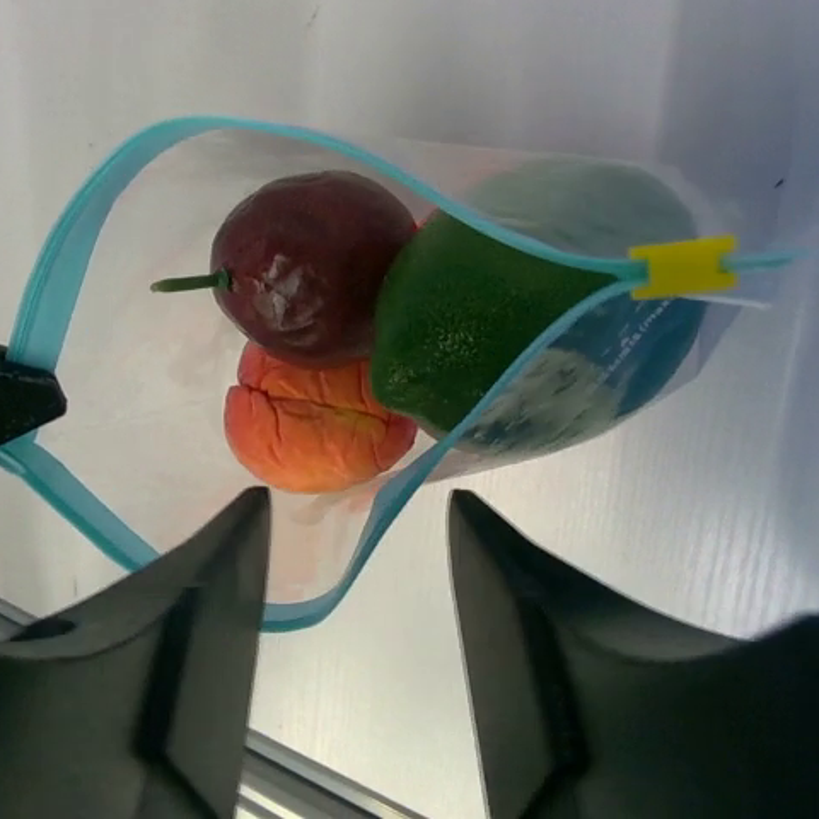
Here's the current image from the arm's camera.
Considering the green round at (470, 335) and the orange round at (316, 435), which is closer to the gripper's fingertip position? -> the green round
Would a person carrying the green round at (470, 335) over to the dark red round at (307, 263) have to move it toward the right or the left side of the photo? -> left
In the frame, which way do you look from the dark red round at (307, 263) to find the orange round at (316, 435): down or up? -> down
